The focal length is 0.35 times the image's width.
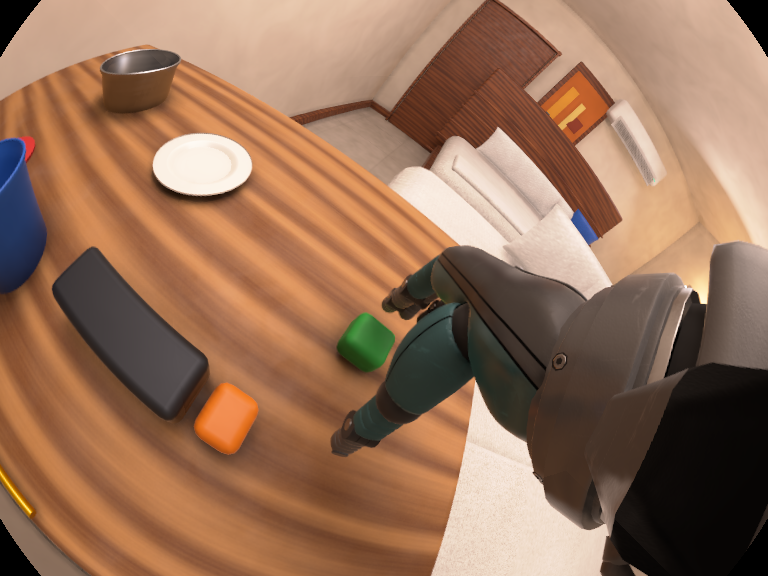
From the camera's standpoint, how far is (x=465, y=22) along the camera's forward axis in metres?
1.865

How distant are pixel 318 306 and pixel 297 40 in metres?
1.635

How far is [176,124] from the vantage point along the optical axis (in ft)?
0.777

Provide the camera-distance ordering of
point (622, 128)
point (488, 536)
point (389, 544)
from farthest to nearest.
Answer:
point (622, 128), point (488, 536), point (389, 544)

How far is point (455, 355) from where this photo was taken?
8.5 cm

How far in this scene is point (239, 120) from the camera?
1.010 feet

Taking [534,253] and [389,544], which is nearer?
[389,544]

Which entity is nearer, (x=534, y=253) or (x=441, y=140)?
(x=534, y=253)

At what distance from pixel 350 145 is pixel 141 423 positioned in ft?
7.826

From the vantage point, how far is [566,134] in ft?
7.793

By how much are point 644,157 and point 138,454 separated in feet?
13.939

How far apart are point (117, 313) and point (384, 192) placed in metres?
0.380

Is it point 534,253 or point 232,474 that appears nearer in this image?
point 232,474

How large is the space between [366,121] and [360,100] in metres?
0.377

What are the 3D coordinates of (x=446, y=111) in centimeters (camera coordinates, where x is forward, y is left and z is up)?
(271.5, -75.4, 212.8)

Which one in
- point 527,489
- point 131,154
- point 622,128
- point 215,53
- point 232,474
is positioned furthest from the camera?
point 622,128

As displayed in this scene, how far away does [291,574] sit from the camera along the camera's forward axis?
0.103 meters

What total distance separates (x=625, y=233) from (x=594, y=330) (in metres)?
4.718

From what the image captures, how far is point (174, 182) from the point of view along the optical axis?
196mm

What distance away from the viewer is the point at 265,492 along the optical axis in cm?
13.4

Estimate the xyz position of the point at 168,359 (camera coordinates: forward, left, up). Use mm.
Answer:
(115, 122, -40)

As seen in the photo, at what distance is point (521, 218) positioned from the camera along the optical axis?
190.4 cm

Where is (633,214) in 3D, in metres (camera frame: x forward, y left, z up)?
(2.671, -3.687, 1.086)
